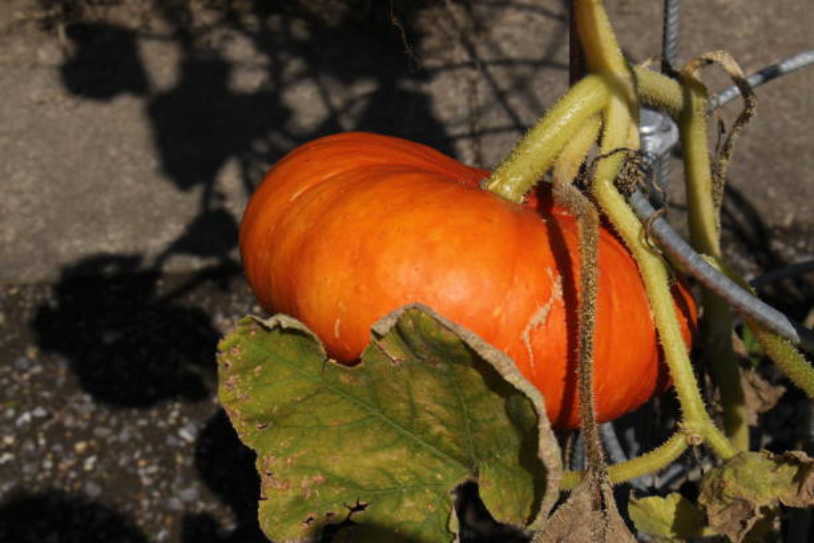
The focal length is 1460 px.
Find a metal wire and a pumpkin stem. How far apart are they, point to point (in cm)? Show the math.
Metal wire: pixel (718, 277), depth: about 71.9 cm
Pumpkin stem: pixel (587, 278), depth: about 70.2 cm
Offset in the image plane: about 6.7 cm
Depth offset = 71.9 - 70.2 = 1.7 cm
Total distance = sqrt(offset in the image plane^2 + depth offset^2) = sqrt(6.7^2 + 1.7^2) = 6.9 cm
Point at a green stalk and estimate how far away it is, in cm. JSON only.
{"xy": [713, 249], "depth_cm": 86.9}
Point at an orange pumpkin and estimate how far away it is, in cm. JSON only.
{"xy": [444, 261], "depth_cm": 76.0}
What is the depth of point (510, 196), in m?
0.811
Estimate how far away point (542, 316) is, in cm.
77.3
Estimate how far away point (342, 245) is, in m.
0.779
